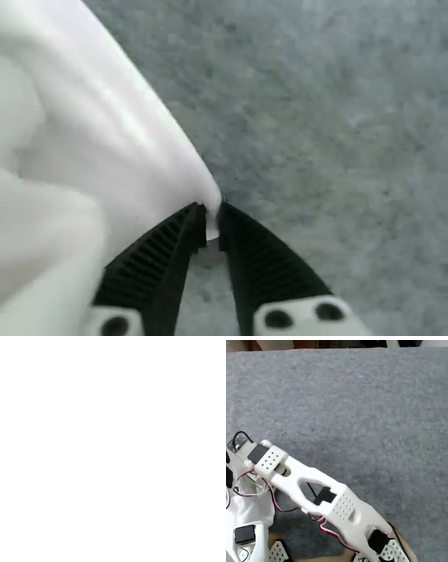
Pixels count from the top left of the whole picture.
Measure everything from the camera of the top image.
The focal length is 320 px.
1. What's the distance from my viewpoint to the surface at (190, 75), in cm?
10.1 cm.
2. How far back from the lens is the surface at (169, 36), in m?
0.096 m.
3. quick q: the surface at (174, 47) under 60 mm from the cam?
No.
